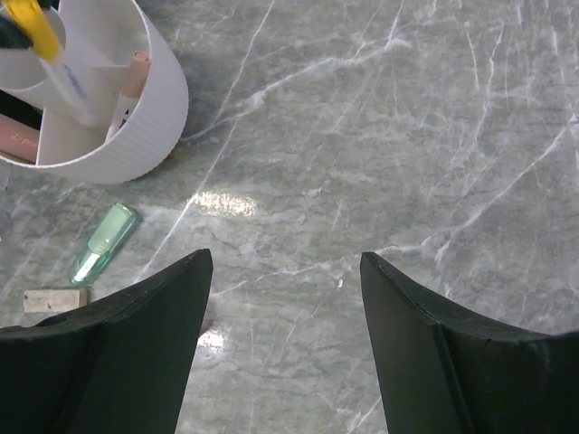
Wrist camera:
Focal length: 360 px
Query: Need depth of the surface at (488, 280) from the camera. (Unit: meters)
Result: 0.301
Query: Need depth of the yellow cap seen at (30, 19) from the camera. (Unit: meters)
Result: 0.144
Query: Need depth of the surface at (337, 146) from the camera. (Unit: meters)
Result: 0.323
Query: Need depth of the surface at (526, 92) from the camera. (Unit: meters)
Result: 0.314
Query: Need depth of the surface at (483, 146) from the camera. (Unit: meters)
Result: 0.312
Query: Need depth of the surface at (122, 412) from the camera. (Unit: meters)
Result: 0.077
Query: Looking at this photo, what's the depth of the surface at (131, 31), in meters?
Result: 0.331
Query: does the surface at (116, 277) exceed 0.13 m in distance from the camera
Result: yes
